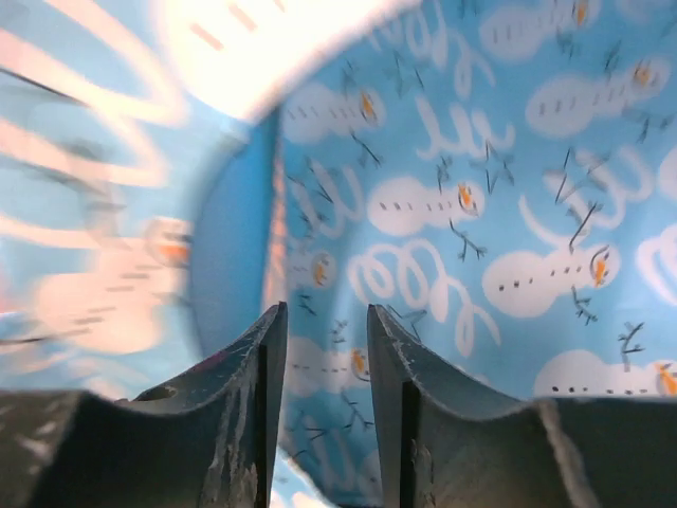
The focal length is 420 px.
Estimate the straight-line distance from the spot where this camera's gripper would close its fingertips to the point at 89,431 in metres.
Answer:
0.12

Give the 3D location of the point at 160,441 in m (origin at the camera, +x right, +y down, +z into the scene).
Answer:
(-0.020, 0.021, 0.046)

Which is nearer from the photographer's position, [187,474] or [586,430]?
[586,430]

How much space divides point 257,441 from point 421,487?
0.04m

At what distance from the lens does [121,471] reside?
39 millimetres

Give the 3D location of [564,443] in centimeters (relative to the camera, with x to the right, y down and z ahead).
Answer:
(1.8, 1.5, 3.3)

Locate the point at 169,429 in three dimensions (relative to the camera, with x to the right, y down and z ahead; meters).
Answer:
(-0.018, 0.018, 0.044)

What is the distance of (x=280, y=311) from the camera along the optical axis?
0.442 ft

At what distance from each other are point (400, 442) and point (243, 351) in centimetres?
4.0

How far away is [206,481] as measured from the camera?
0.06 meters

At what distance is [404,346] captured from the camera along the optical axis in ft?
0.34

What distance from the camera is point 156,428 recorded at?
43mm

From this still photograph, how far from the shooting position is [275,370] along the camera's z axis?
116mm

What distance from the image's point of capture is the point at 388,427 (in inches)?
3.86

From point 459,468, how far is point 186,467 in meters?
0.04

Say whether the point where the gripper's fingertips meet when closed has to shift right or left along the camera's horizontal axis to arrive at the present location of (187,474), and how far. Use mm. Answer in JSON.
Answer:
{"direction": "left", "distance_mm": 17}

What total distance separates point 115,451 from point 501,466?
3.8cm

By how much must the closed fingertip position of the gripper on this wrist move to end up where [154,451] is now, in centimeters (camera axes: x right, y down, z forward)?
(-1.7, 0.1, -10.3)

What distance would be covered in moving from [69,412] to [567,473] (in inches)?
1.58

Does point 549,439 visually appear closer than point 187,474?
Yes

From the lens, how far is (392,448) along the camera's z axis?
0.09m

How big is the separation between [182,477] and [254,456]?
3.4 cm

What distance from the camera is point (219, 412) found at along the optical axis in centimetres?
6.2
